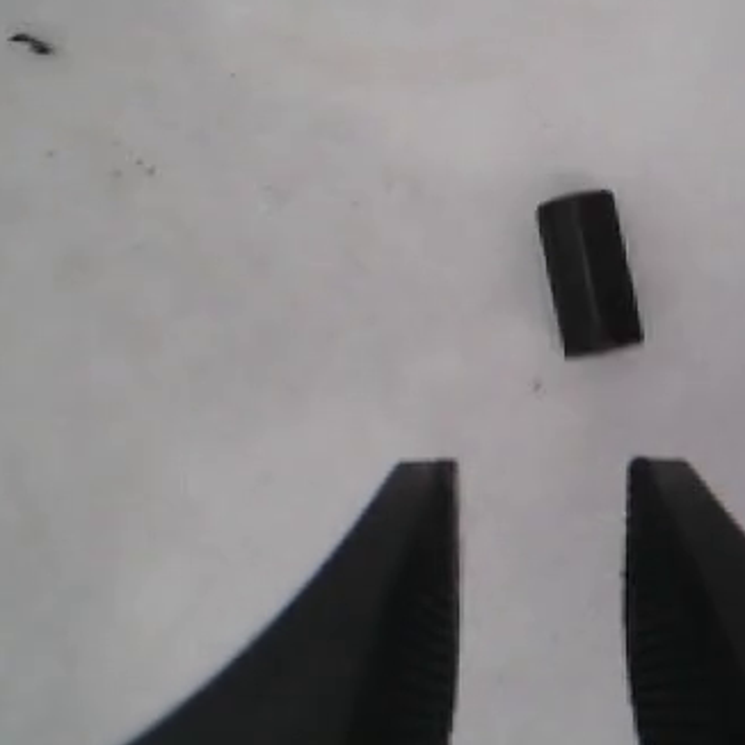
<question>Tell me how long the short black sleeve seen at x=590, y=270 is, end to end.</question>
<answer>33 millimetres</answer>
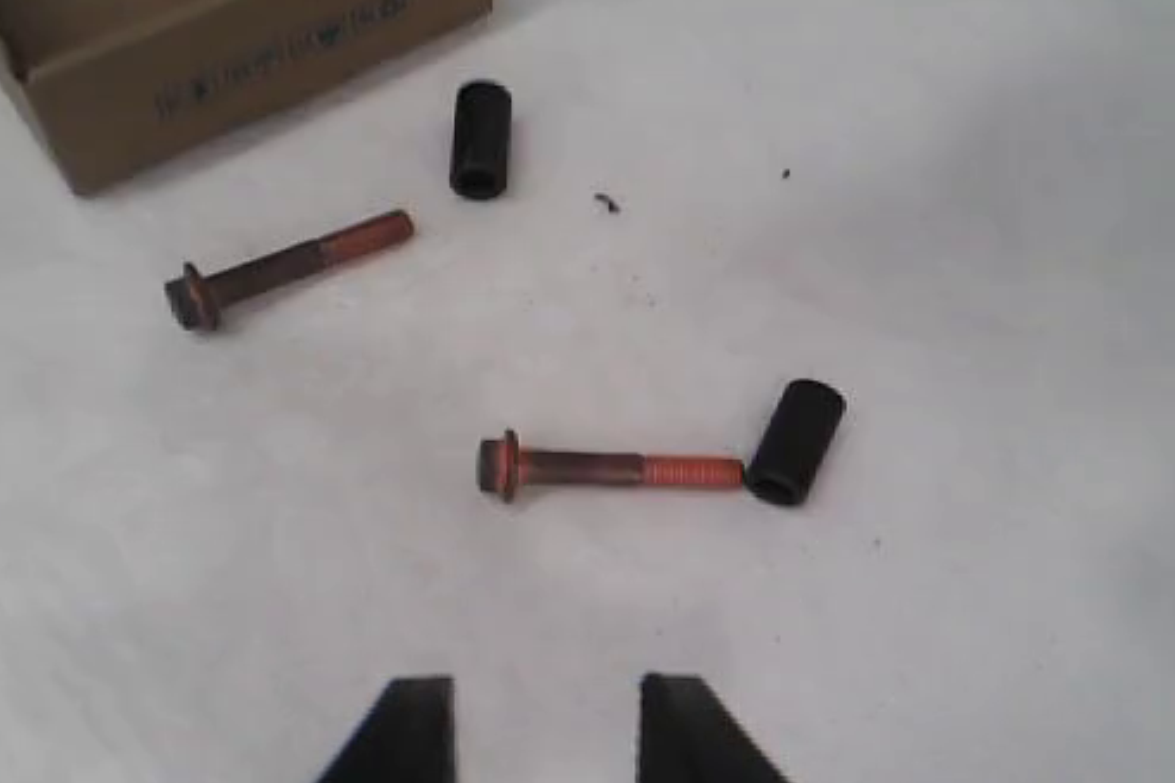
<question>Tell me how long the separate sleeve seen at x=479, y=141 is, end to end.</question>
<answer>38 millimetres</answer>
